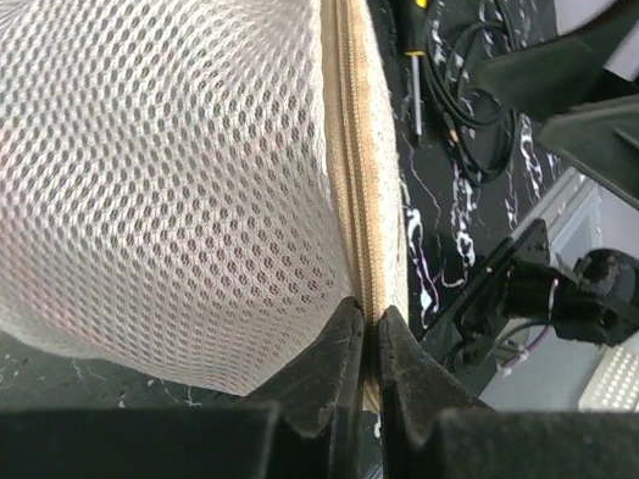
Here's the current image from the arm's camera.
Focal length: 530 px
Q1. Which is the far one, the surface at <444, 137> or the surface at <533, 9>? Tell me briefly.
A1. I think the surface at <533, 9>.

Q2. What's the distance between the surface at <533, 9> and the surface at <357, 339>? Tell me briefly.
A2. About 560 millimetres.

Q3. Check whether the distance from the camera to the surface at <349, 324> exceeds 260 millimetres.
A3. No

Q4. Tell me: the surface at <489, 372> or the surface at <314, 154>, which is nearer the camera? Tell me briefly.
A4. The surface at <314, 154> is in front.

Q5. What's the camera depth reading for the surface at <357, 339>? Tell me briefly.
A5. Roughly 109 millimetres from the viewpoint.

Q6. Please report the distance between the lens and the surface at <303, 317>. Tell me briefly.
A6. Approximately 165 millimetres.

